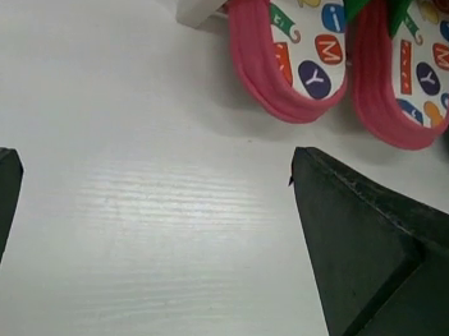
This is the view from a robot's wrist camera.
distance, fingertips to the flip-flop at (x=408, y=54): 0.286 m.
